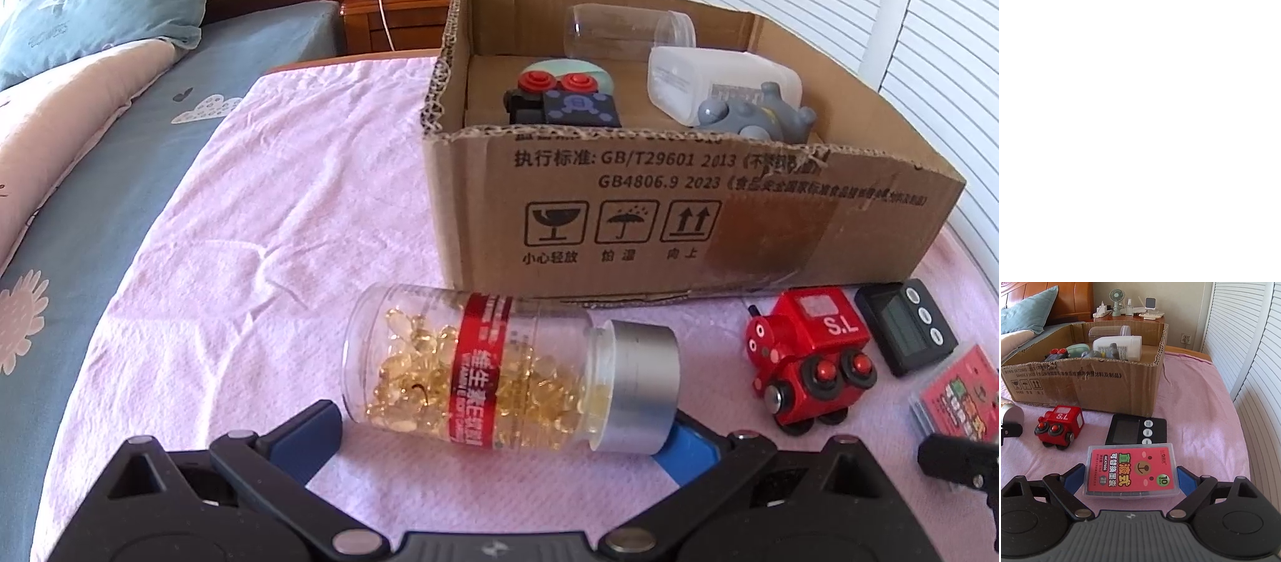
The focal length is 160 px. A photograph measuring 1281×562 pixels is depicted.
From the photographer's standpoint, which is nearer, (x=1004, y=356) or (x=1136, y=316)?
(x=1004, y=356)

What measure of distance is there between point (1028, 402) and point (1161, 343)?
229 mm

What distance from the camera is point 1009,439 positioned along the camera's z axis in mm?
175

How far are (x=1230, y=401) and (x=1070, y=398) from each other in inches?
10.28

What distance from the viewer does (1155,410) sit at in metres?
0.224

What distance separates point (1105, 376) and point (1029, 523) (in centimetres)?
15.4

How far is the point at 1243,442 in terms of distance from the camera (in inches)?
7.64

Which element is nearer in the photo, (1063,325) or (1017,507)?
(1017,507)

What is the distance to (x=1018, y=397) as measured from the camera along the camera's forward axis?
0.704 ft

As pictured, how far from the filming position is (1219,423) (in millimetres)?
210

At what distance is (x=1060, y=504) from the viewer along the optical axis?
57mm

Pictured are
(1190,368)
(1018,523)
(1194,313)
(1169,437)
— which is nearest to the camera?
(1018,523)

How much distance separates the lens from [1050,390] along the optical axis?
0.631ft

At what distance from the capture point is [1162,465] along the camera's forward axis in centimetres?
13.2

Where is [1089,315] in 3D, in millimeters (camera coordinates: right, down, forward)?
(-339, -748, 886)

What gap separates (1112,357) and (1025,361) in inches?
7.01

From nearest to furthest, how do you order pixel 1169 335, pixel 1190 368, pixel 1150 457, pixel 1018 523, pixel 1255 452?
pixel 1018 523
pixel 1150 457
pixel 1190 368
pixel 1255 452
pixel 1169 335

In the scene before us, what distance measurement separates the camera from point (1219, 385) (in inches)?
11.29

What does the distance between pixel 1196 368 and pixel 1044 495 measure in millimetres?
339

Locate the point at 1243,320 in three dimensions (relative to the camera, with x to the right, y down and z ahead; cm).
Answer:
(44.9, -44.0, 48.1)

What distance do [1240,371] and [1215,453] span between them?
0.483 meters

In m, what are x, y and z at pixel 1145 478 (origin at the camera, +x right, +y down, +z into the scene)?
(0.004, 0.046, 0.125)
